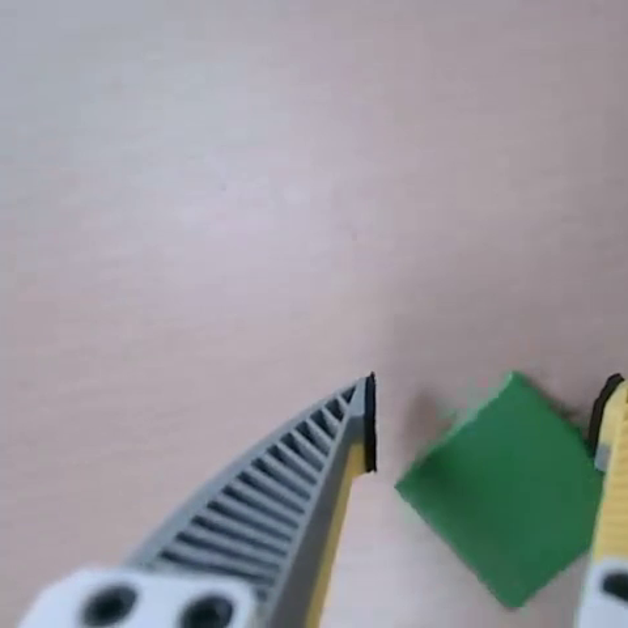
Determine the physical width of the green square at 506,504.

around 3.9 cm

